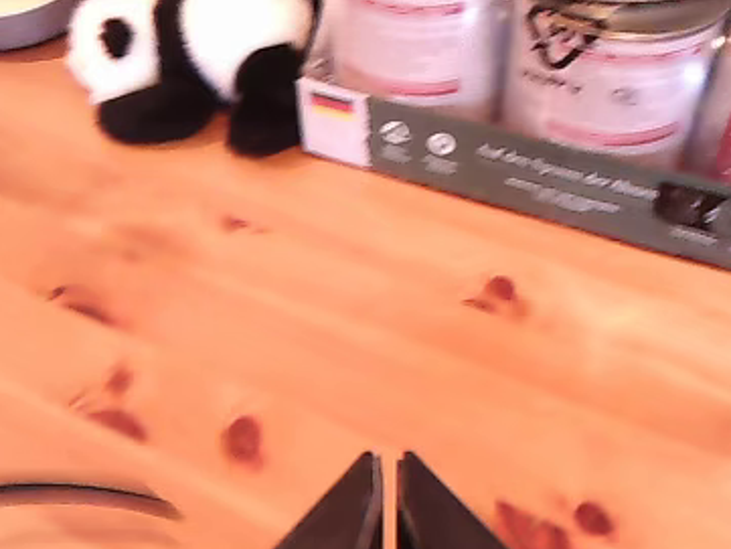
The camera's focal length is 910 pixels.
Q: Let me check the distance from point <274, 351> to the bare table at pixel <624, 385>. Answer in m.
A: 0.164 meters
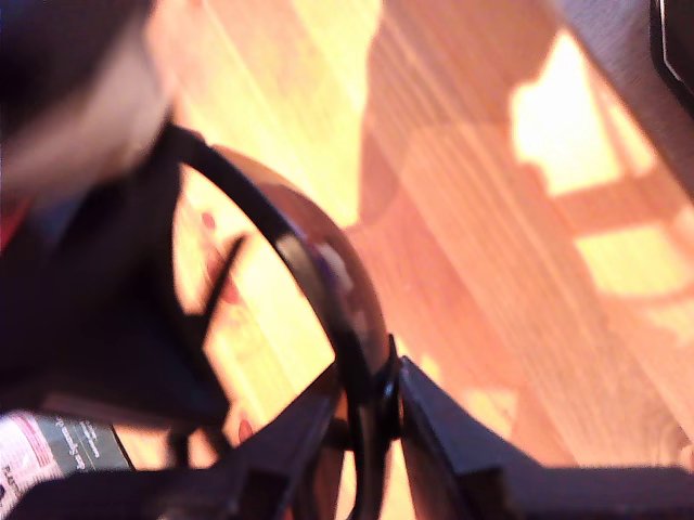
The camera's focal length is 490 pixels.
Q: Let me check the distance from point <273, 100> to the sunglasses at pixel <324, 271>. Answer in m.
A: 0.193 meters
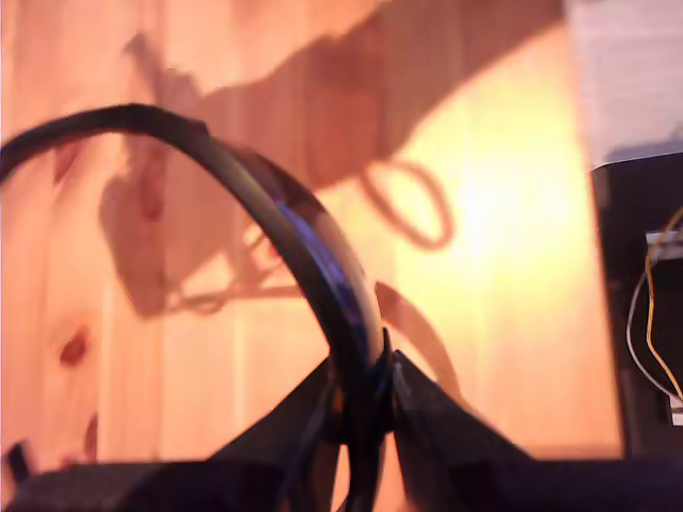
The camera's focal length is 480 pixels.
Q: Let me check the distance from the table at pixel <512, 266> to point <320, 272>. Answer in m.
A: 0.142 meters
